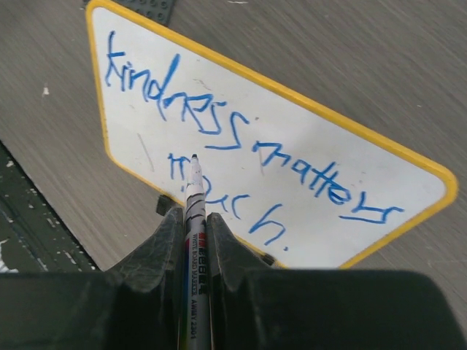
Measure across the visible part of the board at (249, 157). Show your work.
True size ≈ 29.7 cm
Edges: (95, 80), (400, 234)
Size in pixels = √((400 - 95)² + (234 - 80)²) = 342 px
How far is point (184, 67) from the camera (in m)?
0.237
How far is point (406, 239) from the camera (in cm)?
36.5
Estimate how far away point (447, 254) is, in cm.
35.5
